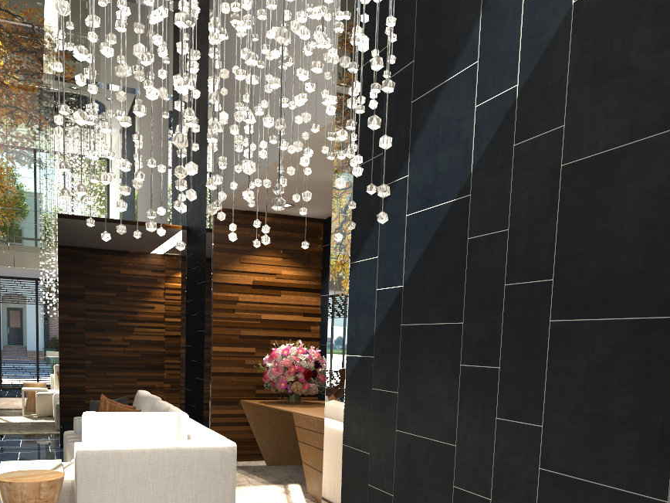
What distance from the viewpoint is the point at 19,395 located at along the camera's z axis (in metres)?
7.63

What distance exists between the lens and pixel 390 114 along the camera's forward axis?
389 centimetres

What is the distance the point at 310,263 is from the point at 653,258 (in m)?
5.85

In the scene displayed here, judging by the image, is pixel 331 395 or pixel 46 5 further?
pixel 46 5

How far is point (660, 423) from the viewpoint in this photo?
2.02 m

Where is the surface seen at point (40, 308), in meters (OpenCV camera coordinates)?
(-3.49, 0.65, 7.86)

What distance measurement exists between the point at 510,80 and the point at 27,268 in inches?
259

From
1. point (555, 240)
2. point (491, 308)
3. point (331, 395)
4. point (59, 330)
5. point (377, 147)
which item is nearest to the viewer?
point (555, 240)

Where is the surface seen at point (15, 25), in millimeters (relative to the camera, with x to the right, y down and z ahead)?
(-3204, -2198, 7331)

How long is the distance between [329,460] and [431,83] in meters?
2.26

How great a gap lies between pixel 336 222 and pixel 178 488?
6.57 ft

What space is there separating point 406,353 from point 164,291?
28.1 feet

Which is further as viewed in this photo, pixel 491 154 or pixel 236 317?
pixel 236 317

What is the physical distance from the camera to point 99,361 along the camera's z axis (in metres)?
10.8

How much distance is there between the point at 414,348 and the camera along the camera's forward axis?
338 centimetres

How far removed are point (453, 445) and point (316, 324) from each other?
4.90 m

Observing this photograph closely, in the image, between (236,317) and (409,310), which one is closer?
(409,310)

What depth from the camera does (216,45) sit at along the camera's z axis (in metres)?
7.67

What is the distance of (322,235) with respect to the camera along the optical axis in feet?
26.1

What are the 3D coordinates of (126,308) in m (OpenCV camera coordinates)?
(-3.45, 0.92, 11.06)

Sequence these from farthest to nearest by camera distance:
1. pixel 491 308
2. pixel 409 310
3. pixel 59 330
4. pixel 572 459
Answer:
pixel 59 330 > pixel 409 310 > pixel 491 308 > pixel 572 459

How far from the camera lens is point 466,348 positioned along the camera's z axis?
2975 millimetres

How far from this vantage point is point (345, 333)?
4.14 metres
